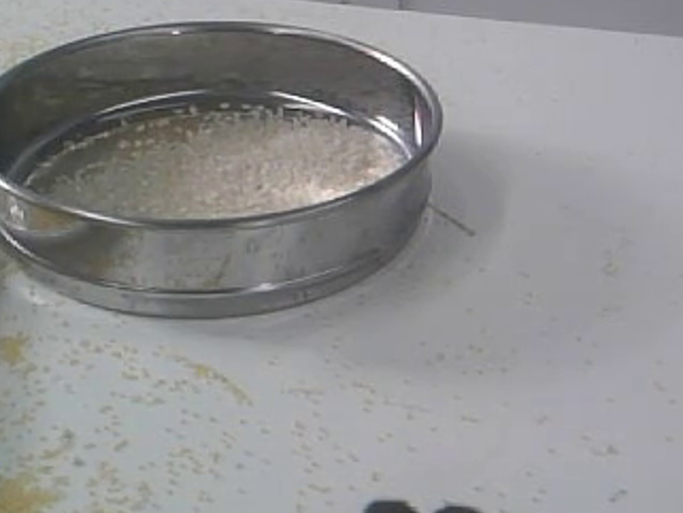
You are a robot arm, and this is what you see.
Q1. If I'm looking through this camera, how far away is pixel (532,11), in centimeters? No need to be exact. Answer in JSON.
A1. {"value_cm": 96}

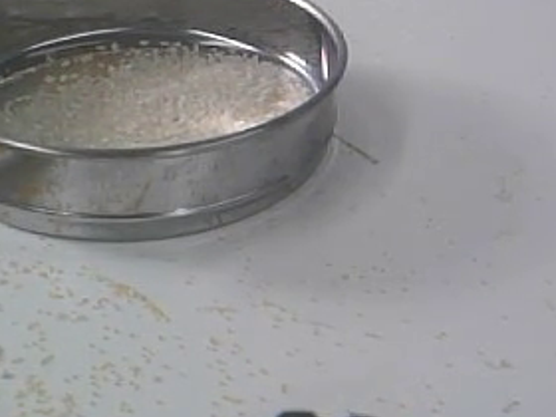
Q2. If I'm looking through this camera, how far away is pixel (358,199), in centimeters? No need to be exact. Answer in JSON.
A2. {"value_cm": 47}

